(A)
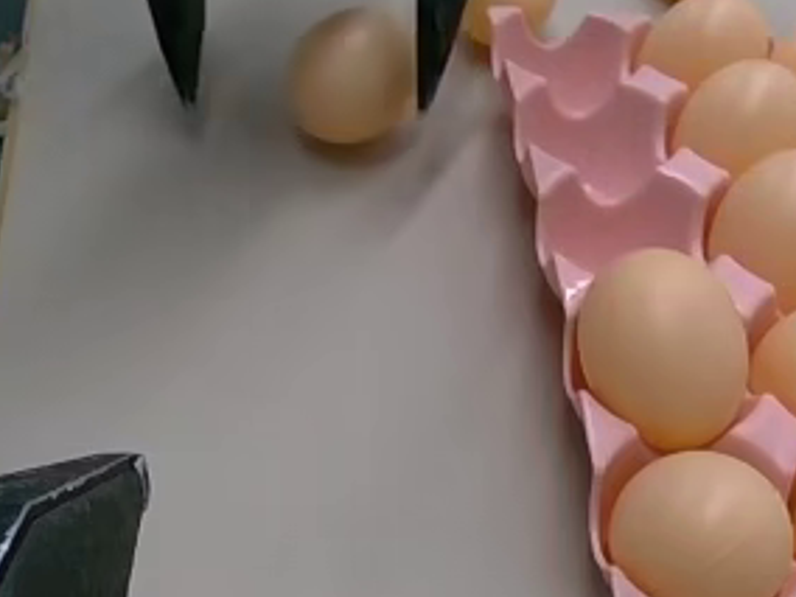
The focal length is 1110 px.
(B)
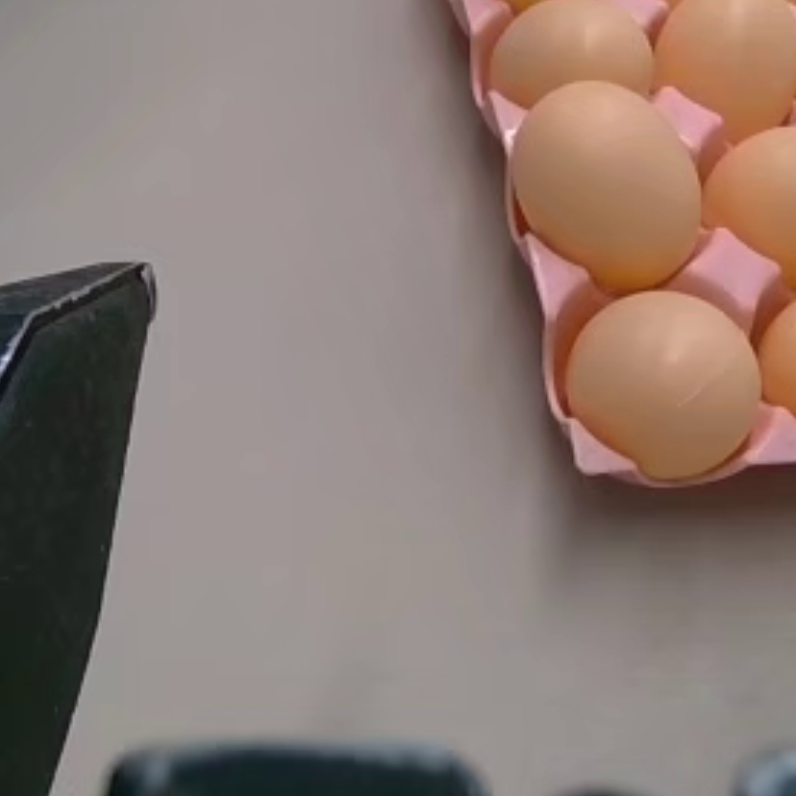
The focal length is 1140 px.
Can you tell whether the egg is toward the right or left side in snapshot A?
right
